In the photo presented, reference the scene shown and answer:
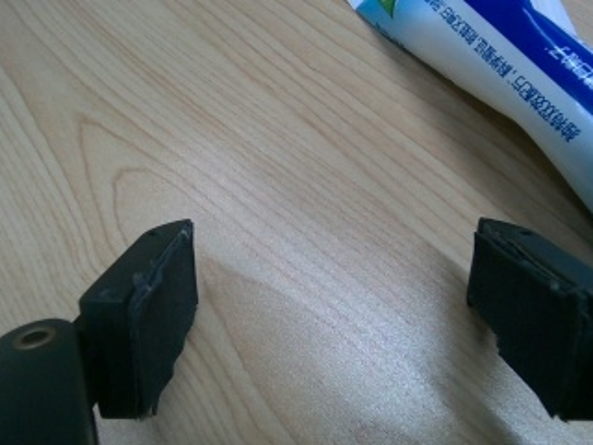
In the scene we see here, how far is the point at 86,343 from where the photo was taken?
0.062 metres

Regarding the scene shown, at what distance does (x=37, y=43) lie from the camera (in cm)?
15.9

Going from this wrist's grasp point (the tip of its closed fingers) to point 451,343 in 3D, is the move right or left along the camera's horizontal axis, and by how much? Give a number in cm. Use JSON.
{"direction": "right", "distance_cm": 2.9}

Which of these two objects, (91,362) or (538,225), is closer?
(91,362)

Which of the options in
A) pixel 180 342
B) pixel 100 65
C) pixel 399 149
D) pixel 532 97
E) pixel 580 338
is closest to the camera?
pixel 580 338

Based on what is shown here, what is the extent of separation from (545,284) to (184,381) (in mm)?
79

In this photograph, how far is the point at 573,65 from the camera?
96mm

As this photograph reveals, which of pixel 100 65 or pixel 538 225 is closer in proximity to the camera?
pixel 538 225

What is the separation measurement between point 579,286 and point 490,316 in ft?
0.076

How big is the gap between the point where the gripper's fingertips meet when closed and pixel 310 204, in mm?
15

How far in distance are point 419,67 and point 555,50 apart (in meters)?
0.055

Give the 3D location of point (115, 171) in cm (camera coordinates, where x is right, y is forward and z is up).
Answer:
(-5.7, 12.7, 1.6)

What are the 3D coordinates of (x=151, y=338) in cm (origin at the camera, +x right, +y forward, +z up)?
(-2.4, 6.7, -1.9)

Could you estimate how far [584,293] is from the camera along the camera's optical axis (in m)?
0.060

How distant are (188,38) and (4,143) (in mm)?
76

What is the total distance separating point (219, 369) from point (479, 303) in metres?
0.063

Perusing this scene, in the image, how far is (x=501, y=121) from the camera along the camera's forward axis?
13.5 centimetres

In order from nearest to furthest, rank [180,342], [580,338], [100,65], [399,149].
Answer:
[580,338] → [180,342] → [399,149] → [100,65]

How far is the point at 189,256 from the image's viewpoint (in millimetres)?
86

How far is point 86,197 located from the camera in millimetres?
123

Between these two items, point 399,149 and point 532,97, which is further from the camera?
point 399,149

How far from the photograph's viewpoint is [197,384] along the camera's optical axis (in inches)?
3.78

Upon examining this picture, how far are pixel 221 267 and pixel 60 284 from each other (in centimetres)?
4.4

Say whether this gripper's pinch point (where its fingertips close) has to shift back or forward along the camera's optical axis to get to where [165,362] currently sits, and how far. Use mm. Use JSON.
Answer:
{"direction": "back", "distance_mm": 39}

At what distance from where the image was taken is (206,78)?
0.147 meters

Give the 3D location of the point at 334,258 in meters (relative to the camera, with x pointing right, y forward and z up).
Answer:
(0.010, 0.111, -0.010)

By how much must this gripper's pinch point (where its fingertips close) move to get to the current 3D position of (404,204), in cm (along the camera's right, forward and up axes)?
(2.3, 0.7, 1.2)
